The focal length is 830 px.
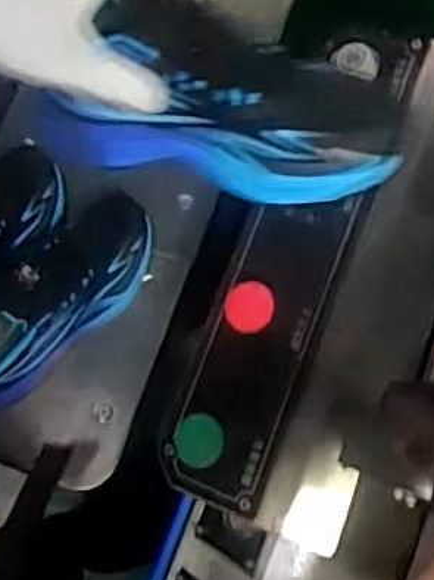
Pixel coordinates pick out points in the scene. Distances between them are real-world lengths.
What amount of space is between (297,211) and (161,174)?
197mm

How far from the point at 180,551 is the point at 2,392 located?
0.245 metres

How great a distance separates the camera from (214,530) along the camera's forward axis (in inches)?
32.98

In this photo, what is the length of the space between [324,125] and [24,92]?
1.569ft

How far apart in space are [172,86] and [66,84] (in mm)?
57

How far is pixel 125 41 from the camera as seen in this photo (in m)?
0.429

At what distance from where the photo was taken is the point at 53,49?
428mm

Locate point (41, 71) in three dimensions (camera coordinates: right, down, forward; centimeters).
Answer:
(-9.4, -11.7, 43.6)

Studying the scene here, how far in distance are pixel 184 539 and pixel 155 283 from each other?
0.848ft

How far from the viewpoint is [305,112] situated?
43.3 cm

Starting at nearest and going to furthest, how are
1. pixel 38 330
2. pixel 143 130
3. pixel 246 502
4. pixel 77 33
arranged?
pixel 77 33 → pixel 143 130 → pixel 246 502 → pixel 38 330

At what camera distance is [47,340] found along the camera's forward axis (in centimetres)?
75.1

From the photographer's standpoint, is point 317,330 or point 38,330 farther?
point 38,330

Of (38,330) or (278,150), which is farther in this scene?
(38,330)

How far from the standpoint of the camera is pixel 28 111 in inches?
32.92

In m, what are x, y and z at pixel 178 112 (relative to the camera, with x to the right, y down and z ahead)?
(-0.021, -0.098, 0.452)

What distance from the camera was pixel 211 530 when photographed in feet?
2.754

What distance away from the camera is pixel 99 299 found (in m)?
0.771

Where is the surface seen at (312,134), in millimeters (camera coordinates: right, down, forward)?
(51, -83, 435)

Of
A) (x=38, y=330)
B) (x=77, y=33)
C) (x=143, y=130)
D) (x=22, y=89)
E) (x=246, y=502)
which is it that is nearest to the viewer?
(x=77, y=33)

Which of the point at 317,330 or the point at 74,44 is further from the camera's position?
the point at 317,330

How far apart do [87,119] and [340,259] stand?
258 millimetres

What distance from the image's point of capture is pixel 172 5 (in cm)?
42.9
